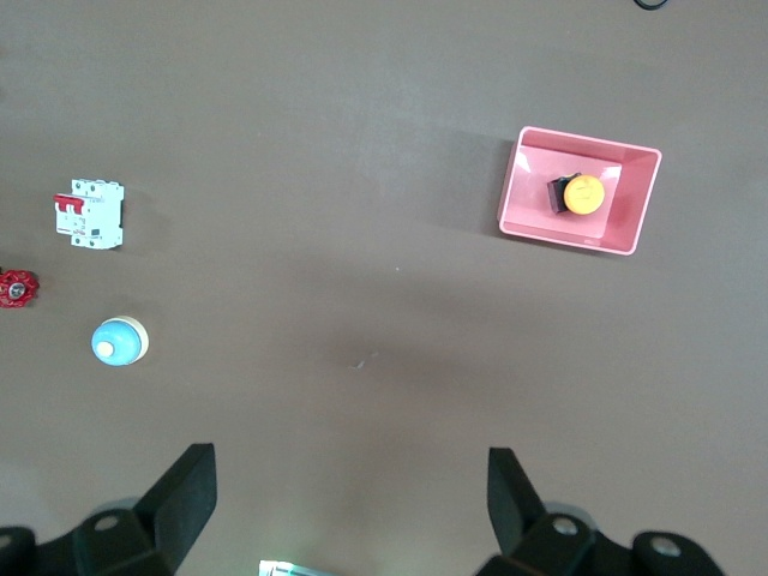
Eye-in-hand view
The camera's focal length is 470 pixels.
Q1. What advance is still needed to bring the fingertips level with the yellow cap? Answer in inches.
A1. Approx. 12.4 in

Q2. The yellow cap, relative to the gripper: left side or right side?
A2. Right

